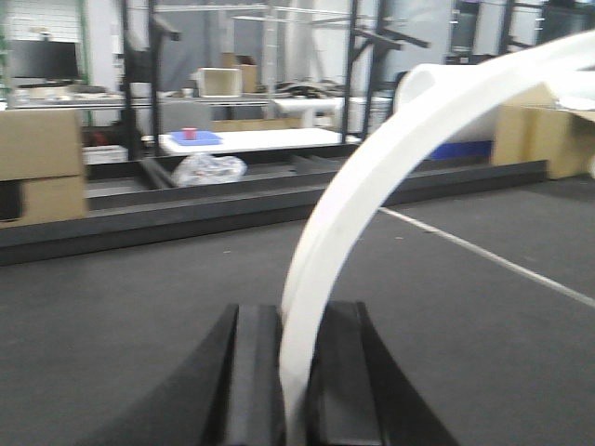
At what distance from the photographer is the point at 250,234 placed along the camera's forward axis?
1.05m

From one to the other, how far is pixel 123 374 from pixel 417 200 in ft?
3.10

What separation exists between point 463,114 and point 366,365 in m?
0.06

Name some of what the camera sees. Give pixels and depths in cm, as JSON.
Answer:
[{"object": "PVC pipe", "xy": [364, 184], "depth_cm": 10.1}]

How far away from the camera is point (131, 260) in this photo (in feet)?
2.98

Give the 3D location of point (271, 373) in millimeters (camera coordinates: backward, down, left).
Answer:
(-91, 34, 3)

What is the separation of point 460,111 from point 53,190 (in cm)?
96.5

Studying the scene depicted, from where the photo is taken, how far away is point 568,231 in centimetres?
111.1

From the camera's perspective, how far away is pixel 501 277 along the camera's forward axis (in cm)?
89.5

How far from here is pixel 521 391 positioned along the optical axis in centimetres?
58.7

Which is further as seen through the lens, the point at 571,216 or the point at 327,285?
the point at 571,216

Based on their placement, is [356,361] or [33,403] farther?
[33,403]

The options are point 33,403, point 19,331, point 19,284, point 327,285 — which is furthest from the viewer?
point 19,284

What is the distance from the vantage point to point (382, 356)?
0.310 ft

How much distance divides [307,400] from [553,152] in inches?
66.85

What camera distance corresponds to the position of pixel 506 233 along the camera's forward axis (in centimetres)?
109.9

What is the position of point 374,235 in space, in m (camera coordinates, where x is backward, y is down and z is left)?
(-1.038, 0.074, -0.195)

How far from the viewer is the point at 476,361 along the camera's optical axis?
64.5 cm
